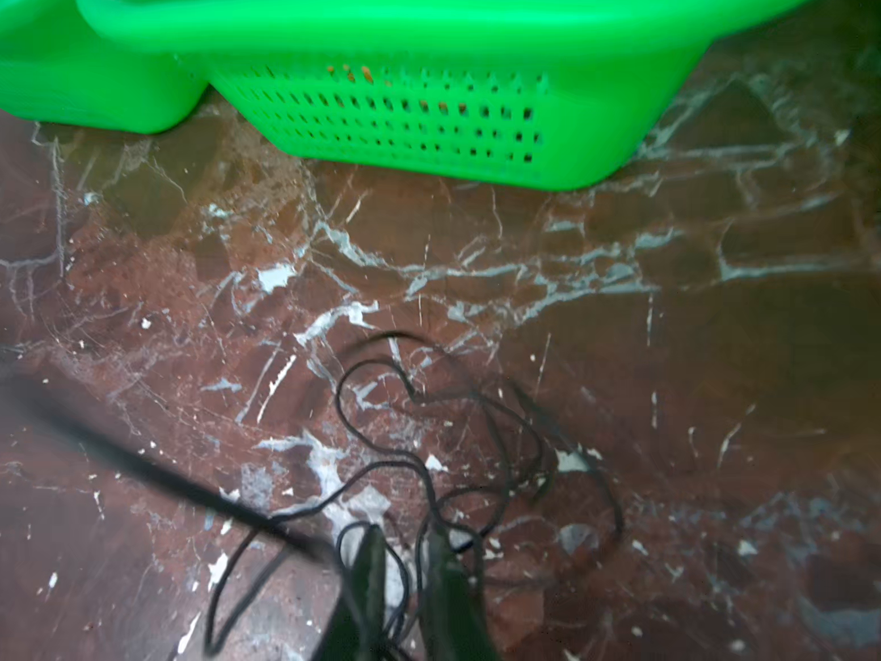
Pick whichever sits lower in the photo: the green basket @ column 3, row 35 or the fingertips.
the fingertips
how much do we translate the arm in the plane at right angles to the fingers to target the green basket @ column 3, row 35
left: 0.18 m / up: 0.12 m
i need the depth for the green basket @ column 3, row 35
0.18 m
